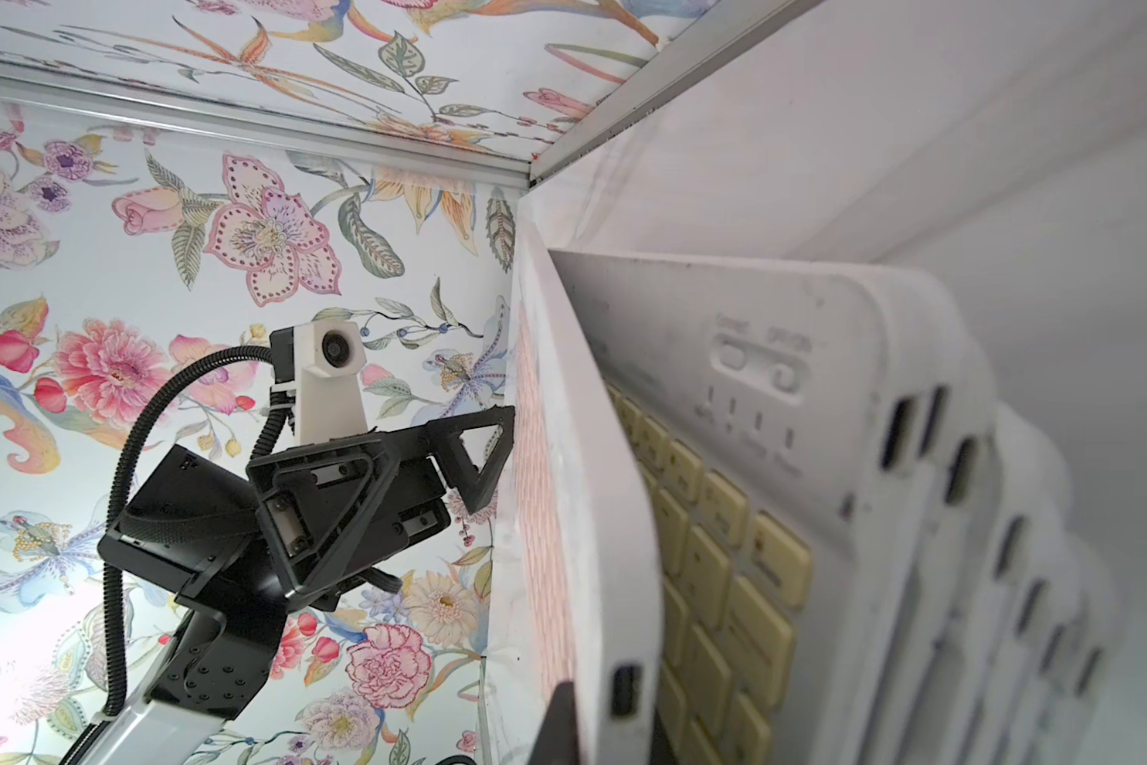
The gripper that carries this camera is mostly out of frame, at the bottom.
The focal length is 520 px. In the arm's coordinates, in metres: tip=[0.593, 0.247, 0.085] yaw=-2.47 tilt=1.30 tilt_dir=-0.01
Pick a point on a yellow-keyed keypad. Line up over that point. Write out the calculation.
Yellow-keyed keypad: pixel (715, 587)
Going straight down, the gripper lands at: (696, 705)
Offset right in the image: about 0.010 m
Offset up in the image: about 0.022 m
Image right, in the arm's axes = (cos(yaw), sin(yaw)) = (cos(-2.47), sin(-2.47)) = (-0.783, -0.622)
Image up, in the arm's axes = (-sin(yaw), cos(yaw)) = (0.622, -0.783)
Move = offset right * image right + offset up * image up = 0.010 * (-0.783, -0.622) + 0.022 * (0.622, -0.783) = (0.006, -0.023) m
Target = tip + move = (0.593, 0.247) + (0.006, -0.023) = (0.599, 0.224) m
Length of the move = sqrt(0.006^2 + (-0.023)^2) = 0.024 m
Lined up before the move (within 0.02 m)? 0.024 >= 0.02, so no
